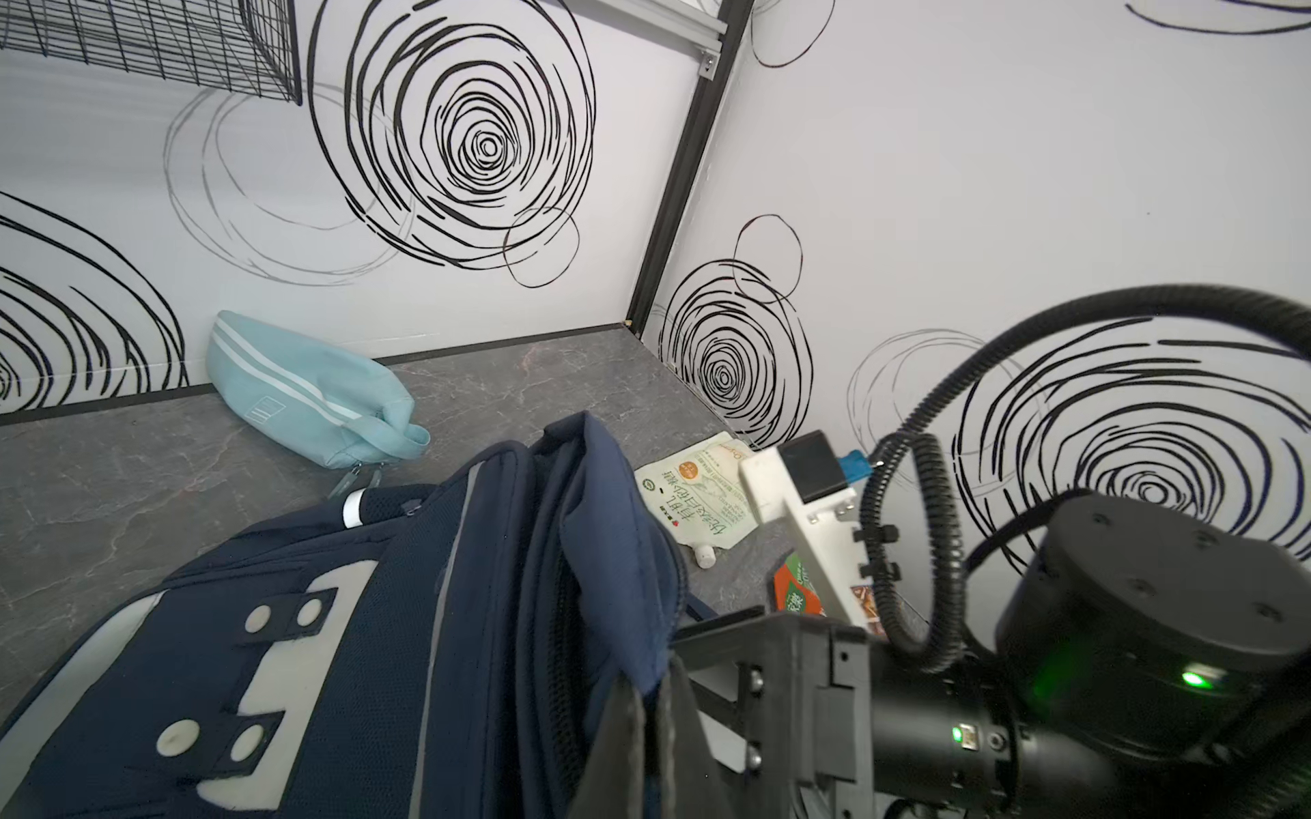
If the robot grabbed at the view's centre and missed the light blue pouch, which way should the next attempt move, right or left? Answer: left
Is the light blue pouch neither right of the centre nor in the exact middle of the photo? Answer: yes
